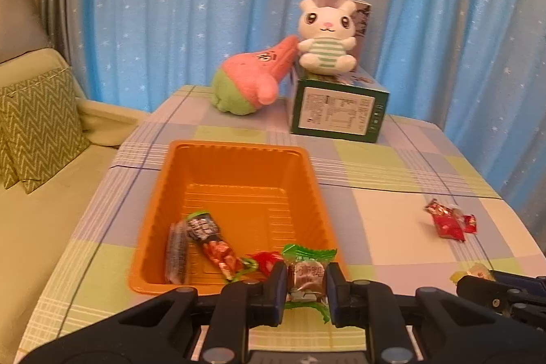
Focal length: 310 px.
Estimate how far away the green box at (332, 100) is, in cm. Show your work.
Actual size ≈ 21.2 cm
Edge pixels: (289, 96), (386, 107)
Size in pixels = √((386 - 289)² + (107 - 96)²) = 98 px
Depth = focal length · actual size / size in pixels = 310 · 21.2 / 98 = 67.1 cm
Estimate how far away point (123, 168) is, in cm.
45.4
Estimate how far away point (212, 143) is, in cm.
44.6
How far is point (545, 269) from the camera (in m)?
0.439
